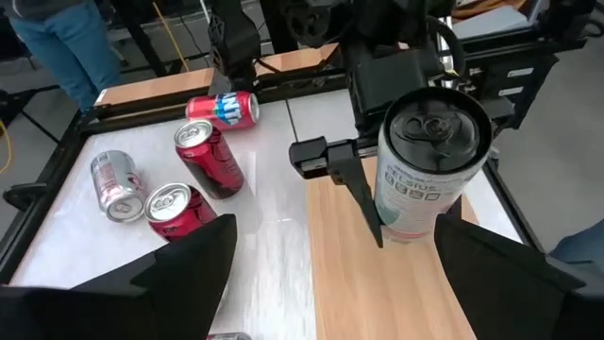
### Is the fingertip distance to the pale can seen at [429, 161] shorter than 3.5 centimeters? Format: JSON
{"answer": false}

